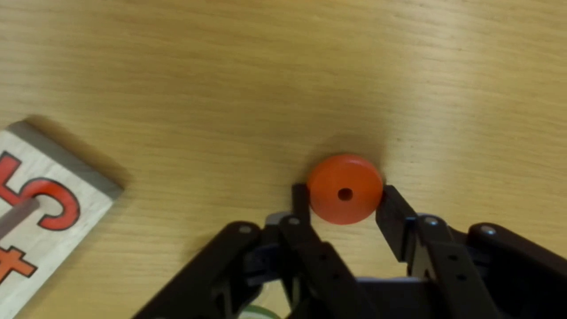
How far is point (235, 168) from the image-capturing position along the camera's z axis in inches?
6.44

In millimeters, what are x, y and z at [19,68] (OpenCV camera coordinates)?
(-113, -39, 138)

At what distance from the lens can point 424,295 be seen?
0.090m

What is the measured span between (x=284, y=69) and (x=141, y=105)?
0.218ft

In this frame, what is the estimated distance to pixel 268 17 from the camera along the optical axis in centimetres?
13.7

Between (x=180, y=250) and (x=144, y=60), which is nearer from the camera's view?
(x=144, y=60)

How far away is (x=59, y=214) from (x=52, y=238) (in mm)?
15

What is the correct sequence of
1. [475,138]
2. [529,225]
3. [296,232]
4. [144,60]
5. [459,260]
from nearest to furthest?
[459,260] → [296,232] → [144,60] → [475,138] → [529,225]

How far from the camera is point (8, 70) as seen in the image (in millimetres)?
138

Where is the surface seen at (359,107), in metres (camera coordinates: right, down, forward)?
(0.036, -0.026, 0.156)

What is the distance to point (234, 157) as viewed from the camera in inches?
6.35

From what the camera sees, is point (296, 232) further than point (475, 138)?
No

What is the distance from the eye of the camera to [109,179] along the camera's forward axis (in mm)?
161

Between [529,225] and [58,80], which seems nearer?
[58,80]

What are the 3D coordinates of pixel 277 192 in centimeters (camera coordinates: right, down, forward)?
(-0.4, 1.6, 17.1)

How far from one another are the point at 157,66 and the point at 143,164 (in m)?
0.049

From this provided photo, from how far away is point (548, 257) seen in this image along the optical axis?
0.104 metres

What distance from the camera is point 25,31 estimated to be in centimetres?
13.3

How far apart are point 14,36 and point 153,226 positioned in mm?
103

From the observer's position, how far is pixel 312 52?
0.144 metres

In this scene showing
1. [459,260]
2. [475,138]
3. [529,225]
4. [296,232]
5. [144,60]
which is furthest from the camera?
[529,225]

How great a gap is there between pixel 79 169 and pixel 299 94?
108 mm

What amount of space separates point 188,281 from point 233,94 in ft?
0.283
